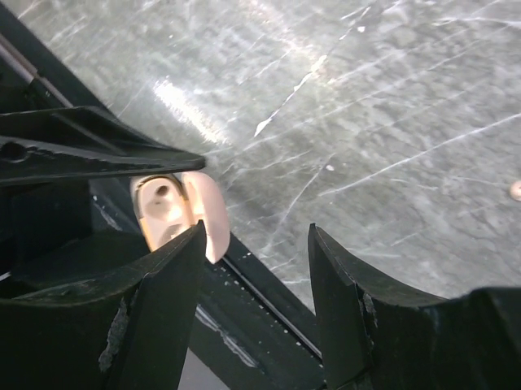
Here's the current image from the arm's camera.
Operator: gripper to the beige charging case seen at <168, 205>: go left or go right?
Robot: Left
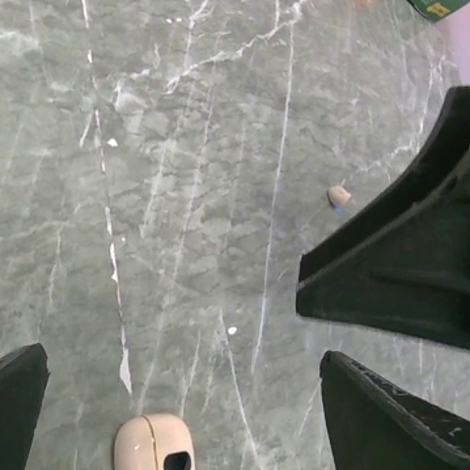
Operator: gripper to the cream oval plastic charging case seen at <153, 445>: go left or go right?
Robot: Left
